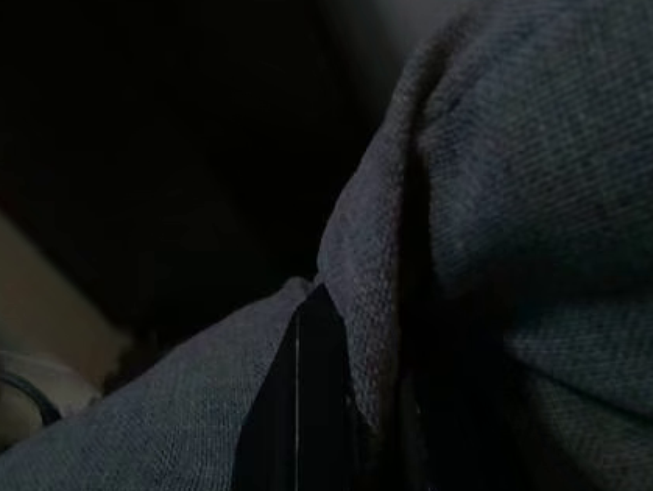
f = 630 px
Give me the depth of the grey pillow fabric at (586, 257). [m] around 0.069 m
Find the depth of the point at (0, 169). [m] around 0.820 m
Can you measure the point at (388, 312) to the point at (0, 169)? [m] around 0.869 m
Measure the straight-line distance from the point at (515, 420) to the grey pillow fabric at (586, 257). [m] around 0.032 m
Depth of the point at (318, 5) from the viewer? [m] around 0.926 m
Is the point at (515, 420) more in the foreground than the point at (201, 236)? yes
What's the distance between the point at (457, 286) and the point at (318, 5)? [m] around 0.918 m
